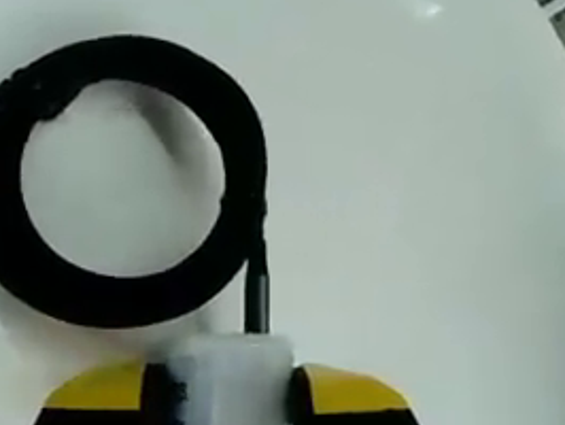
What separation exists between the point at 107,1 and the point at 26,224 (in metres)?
0.109

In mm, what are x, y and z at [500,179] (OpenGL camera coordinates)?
(196, 26, -370)

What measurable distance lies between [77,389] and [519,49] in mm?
653

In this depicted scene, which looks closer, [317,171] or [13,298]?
[13,298]

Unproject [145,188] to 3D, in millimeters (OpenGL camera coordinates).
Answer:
(-51, 9, -163)

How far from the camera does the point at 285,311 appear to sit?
0.186m

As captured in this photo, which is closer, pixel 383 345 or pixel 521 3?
pixel 383 345

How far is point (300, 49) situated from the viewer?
242 millimetres

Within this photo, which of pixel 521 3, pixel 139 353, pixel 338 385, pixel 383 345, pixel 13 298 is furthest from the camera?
pixel 521 3

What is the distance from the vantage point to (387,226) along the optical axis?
9.63 inches

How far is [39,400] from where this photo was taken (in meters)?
0.118

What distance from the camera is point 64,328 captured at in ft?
0.430

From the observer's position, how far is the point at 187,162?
177 millimetres

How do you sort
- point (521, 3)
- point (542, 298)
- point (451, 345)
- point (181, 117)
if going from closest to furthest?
point (181, 117), point (451, 345), point (542, 298), point (521, 3)

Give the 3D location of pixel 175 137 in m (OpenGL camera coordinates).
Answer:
(-0.043, 0.030, -0.177)

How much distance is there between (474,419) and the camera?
10.04 inches

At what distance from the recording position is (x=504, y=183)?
37.4cm

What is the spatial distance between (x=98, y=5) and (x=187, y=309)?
0.135 meters

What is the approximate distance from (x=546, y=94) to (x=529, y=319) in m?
0.396

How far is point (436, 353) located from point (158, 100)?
20.3 cm

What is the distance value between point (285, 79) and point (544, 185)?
1.253 ft

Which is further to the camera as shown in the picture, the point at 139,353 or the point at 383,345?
the point at 383,345

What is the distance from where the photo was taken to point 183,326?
154 mm
